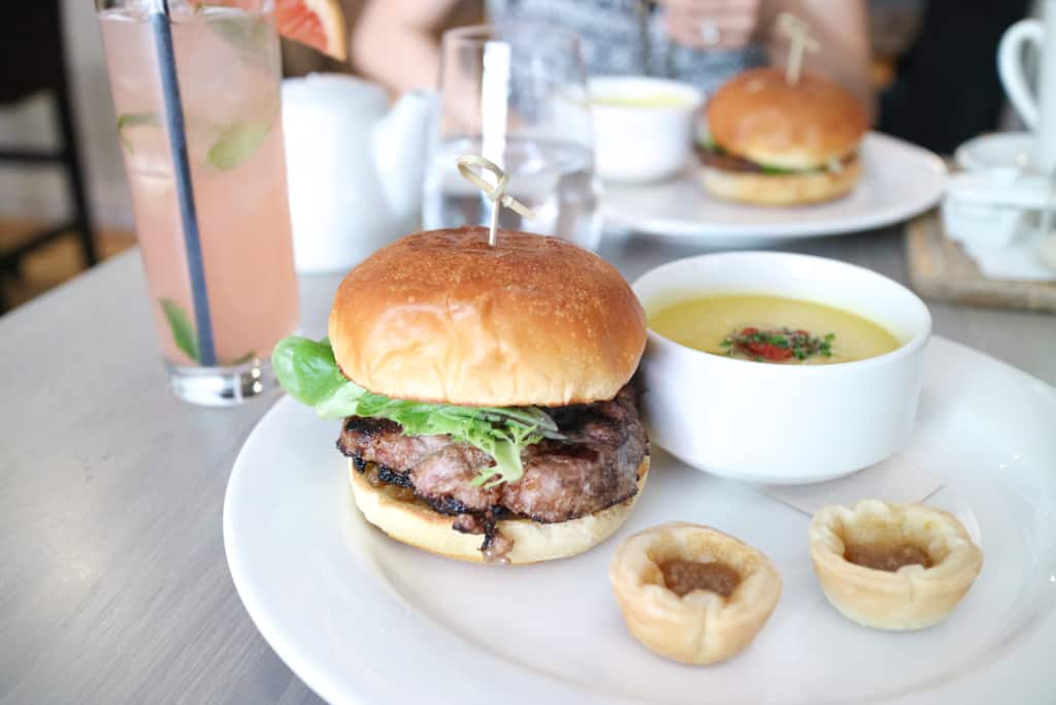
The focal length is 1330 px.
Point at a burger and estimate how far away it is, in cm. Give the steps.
Position in the image: (482, 392)
Opposite edges: (339, 291), (633, 500)
Size in the image = √((633 − 339)² + (500 − 291)²) = 361 px
Actual size ≈ 12.8 cm
Depth = focal length × actual size ÷ size in the image = 1330 × 12.8 ÷ 361 = 47.2 cm
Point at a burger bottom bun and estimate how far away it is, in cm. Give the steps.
Position in the image: (516, 531)
Opposite edges: (363, 516), (615, 531)
Size in the image = √((615 − 363)² + (531 − 516)²) = 252 px
Actual size ≈ 8.9 cm
Depth = focal length × actual size ÷ size in the image = 1330 × 8.9 ÷ 252 = 47.0 cm
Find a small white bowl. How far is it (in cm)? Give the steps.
Position in the image: (782, 394)
Opposite edges: (640, 371), (921, 378)
Size in the image = √((921 − 640)² + (378 − 371)²) = 281 px
Actual size ≈ 10.4 cm
Depth = focal length × actual size ÷ size in the image = 1330 × 10.4 ÷ 281 = 49.2 cm
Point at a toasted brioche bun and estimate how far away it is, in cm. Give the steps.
Position in the image: (488, 320)
Opposite edges: (330, 316), (645, 328)
Size in the image = √((645 − 330)² + (328 − 316)²) = 315 px
Actual size ≈ 11.0 cm
Depth = focal length × actual size ÷ size in the image = 1330 × 11.0 ÷ 315 = 46.4 cm
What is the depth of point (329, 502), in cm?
49.2
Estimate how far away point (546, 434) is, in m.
0.481
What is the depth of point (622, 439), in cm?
48.2
